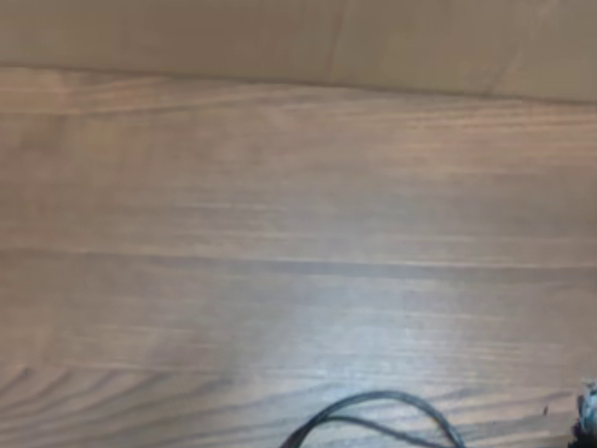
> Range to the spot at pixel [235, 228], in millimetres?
479 millimetres
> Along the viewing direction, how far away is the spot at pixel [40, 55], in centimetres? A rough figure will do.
50 centimetres
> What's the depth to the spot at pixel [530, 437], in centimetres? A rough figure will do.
44 centimetres
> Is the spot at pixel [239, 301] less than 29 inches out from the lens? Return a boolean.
True
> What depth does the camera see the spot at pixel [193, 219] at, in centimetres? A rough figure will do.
48 centimetres
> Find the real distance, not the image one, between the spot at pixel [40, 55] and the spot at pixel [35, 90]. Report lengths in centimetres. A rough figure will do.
3 centimetres
